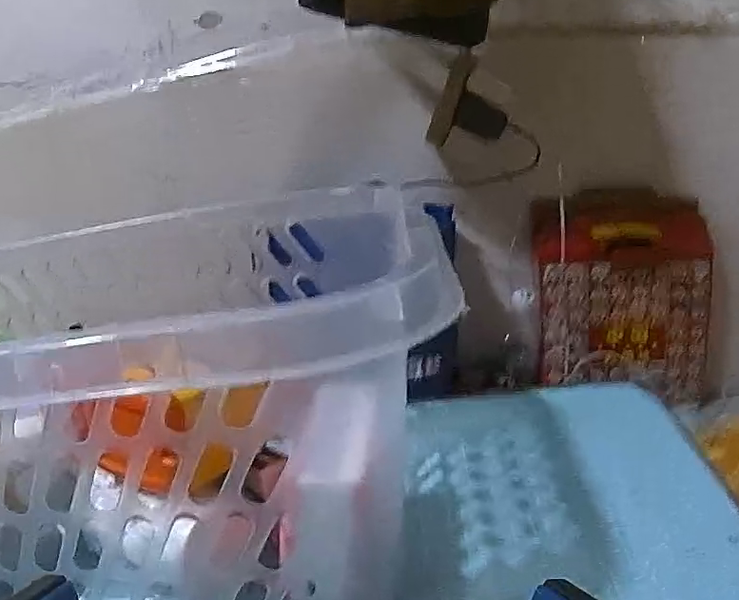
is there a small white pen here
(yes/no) No.
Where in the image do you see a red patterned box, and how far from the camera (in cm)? <625, 285>, 97 centimeters
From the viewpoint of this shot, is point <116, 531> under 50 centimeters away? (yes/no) Yes.
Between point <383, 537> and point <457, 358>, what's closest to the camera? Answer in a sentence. Measured from the camera, the closer of point <383, 537> and point <457, 358> is point <383, 537>.
